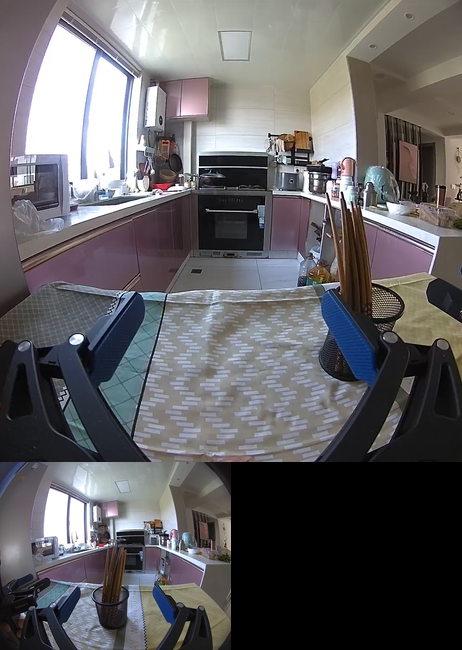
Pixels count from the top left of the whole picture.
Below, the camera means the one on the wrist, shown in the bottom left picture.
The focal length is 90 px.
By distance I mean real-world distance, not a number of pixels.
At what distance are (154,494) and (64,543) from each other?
2.687 m

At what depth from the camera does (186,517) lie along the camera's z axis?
121.8 cm

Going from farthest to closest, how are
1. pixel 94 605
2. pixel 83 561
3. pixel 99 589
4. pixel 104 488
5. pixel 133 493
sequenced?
pixel 133 493
pixel 104 488
pixel 83 561
pixel 94 605
pixel 99 589

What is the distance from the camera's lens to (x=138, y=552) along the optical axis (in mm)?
2348

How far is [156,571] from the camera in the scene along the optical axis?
2.338m

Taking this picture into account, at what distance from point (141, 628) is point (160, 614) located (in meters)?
0.082

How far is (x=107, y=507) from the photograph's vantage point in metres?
2.505

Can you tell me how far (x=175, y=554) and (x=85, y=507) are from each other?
8.520 ft

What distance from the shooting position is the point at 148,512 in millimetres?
2477

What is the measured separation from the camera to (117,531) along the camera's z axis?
2808 millimetres

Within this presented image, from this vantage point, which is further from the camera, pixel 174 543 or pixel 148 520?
pixel 148 520

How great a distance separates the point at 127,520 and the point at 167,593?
2868 millimetres

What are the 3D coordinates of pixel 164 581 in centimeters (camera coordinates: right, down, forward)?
(87.2, 35.6, 140.2)

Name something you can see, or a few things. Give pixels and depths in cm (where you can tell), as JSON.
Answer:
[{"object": "black mesh holder", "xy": [111, 608]}, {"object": "table cloth", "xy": [154, 613], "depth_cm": 22.4}]

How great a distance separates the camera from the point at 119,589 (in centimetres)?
22.4

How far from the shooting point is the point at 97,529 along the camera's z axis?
2.659 meters

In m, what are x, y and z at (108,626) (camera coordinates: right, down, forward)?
(-0.021, 0.166, 0.187)

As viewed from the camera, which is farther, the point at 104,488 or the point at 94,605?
the point at 104,488
